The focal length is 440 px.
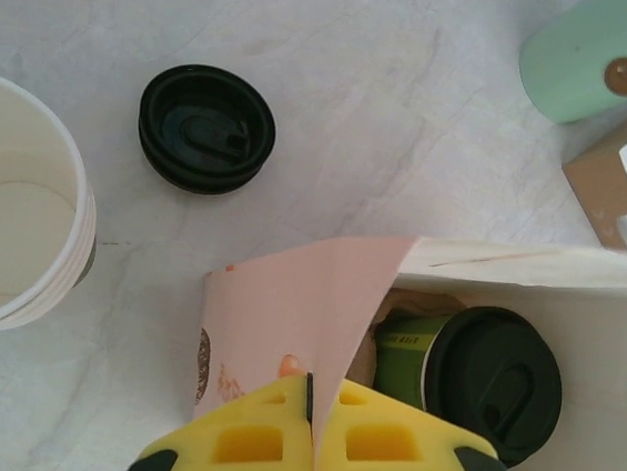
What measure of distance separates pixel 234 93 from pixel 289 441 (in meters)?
0.282

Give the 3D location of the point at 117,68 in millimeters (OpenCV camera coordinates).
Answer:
(-140, -119, 307)

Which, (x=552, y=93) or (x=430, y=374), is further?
(x=552, y=93)

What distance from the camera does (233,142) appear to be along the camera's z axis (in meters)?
0.306

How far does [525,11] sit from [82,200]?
49.4cm

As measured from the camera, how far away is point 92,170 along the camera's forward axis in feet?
0.960

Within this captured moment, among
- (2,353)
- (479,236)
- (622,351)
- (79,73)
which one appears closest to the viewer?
(622,351)

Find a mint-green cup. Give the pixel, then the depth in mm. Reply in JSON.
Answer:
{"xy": [599, 40], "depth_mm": 372}

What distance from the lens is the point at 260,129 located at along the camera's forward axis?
1.005 ft

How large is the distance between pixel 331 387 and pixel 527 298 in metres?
0.220

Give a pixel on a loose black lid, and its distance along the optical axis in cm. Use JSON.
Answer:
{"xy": [206, 129], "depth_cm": 30.3}

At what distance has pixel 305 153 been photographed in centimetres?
35.0

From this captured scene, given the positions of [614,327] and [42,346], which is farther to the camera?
[42,346]

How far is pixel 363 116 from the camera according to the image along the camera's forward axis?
14.69 inches

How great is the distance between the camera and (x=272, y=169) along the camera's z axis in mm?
338

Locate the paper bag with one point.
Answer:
(294, 312)

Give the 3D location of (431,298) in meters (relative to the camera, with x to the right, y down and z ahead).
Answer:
(0.079, 0.042, 0.295)

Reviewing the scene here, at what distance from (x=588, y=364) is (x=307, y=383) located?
0.214 meters

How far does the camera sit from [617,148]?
41.4 cm

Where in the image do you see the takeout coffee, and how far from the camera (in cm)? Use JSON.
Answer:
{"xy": [466, 377], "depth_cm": 22.7}

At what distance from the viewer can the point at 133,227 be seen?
297 millimetres
